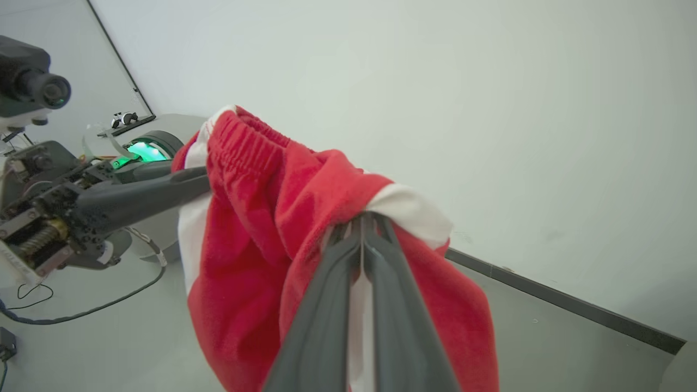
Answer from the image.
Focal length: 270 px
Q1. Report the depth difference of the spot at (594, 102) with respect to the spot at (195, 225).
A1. 20 cm

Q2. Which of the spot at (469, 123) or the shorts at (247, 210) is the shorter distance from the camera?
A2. The shorts at (247, 210)

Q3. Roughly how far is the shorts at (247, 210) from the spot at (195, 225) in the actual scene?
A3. 3 cm

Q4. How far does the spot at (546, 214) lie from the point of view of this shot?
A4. 45 cm

